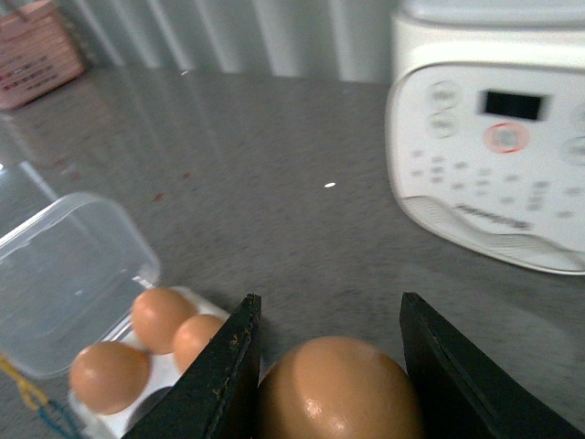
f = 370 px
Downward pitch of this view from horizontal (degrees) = 41
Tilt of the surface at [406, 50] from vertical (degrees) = 16
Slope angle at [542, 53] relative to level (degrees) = 68
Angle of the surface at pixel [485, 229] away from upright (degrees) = 1
